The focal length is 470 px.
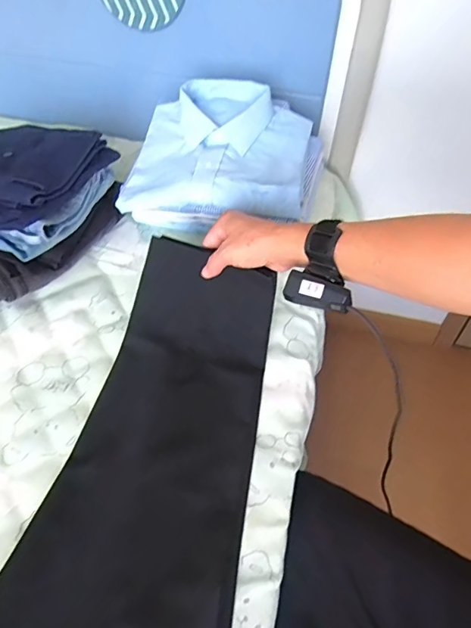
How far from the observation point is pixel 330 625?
0.482 meters

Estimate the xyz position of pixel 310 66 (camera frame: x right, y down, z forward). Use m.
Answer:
(0.139, -0.462, 0.869)

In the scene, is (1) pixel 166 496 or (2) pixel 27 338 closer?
(1) pixel 166 496

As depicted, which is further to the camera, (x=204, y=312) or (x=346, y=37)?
(x=346, y=37)

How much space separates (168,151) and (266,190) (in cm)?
21.1

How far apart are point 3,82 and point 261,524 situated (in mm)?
1075

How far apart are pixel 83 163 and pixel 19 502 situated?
1.610 ft

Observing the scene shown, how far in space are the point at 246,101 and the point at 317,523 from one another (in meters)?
0.677

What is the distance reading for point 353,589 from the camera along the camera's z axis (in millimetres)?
480

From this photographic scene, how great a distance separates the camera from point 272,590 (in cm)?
45.1

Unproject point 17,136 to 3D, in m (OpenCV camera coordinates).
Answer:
(-0.363, -0.295, 0.774)

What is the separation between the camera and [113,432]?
54.7 cm

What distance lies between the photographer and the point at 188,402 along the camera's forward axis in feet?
1.900

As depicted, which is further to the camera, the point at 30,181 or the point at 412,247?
the point at 30,181

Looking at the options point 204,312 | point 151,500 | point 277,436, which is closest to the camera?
point 151,500

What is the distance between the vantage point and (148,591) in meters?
0.427

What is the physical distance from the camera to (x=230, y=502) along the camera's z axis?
488 mm

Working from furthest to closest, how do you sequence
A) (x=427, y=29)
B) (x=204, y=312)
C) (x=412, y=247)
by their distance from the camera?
(x=427, y=29) > (x=204, y=312) > (x=412, y=247)

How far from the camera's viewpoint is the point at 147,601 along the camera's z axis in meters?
0.422

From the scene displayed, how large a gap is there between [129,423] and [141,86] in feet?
2.568

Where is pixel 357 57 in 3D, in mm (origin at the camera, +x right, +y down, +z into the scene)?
(226, -479, 869)

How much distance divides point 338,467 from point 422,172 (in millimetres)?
725

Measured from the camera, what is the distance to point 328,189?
912mm
